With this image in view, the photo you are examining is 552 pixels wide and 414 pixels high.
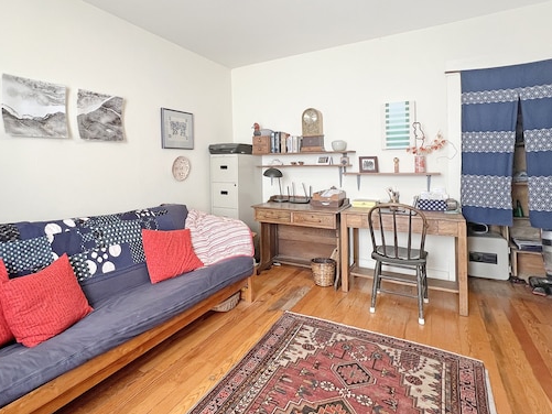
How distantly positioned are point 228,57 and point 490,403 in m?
3.76

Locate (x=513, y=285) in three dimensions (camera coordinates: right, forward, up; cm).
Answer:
(224, 324, -75)

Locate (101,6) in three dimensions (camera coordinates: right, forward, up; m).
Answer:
(-1.37, 2.44, 1.58)

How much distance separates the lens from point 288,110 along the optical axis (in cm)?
386

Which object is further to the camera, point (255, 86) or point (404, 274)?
point (255, 86)

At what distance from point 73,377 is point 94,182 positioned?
155 centimetres

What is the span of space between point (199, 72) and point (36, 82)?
1.83 metres

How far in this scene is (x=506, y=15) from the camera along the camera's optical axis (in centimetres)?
295

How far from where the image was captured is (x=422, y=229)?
2762mm

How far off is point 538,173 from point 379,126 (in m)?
1.37

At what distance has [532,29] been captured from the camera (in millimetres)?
2893

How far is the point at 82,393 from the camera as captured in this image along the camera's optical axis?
154cm

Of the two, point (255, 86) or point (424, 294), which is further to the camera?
point (255, 86)

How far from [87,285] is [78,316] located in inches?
13.0

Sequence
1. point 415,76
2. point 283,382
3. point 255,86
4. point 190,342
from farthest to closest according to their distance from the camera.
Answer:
point 255,86, point 415,76, point 190,342, point 283,382

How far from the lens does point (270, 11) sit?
2684 millimetres

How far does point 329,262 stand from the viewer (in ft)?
10.8

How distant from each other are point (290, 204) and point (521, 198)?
7.39ft

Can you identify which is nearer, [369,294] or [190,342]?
[190,342]

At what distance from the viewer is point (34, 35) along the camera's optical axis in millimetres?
2051

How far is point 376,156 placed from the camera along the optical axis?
11.4ft

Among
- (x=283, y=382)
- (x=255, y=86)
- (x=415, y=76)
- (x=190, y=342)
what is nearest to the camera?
(x=283, y=382)

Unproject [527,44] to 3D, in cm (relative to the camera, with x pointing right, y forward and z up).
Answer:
(210, 291, 137)
